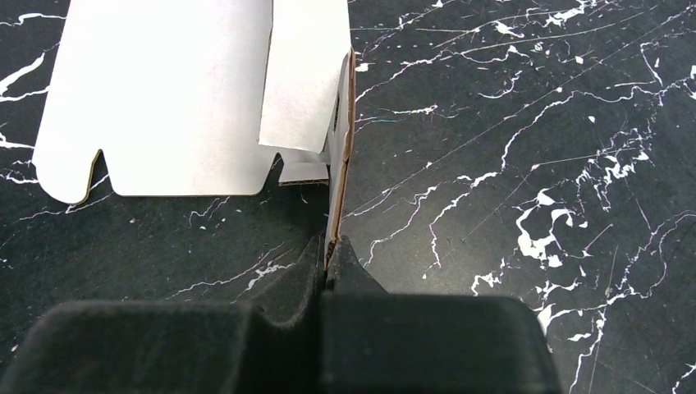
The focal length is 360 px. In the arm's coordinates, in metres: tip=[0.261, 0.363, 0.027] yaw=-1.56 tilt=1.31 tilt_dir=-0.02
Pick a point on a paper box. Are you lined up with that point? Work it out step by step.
Paper box: pixel (201, 85)
Where the gripper would land, going straight down: (327, 251)
Offset right in the image ~ -0.065 m
Offset up in the image ~ 0.080 m
Image right, in the arm's axes = (cos(yaw), sin(yaw)) = (cos(-1.56), sin(-1.56)) = (0.011, -1.000)
Image up, in the arm's axes = (-sin(yaw), cos(yaw)) = (1.000, 0.011)
Move = offset right * image right + offset up * image up = -0.065 * (0.011, -1.000) + 0.080 * (1.000, 0.011) = (0.079, 0.066) m
Goal = tip + move = (0.261, 0.363) + (0.079, 0.066) = (0.340, 0.429) m
Distance to move = sqrt(0.079**2 + 0.066**2) = 0.103 m
Lined up (within 0.02 m)? 0.103 >= 0.02, so no
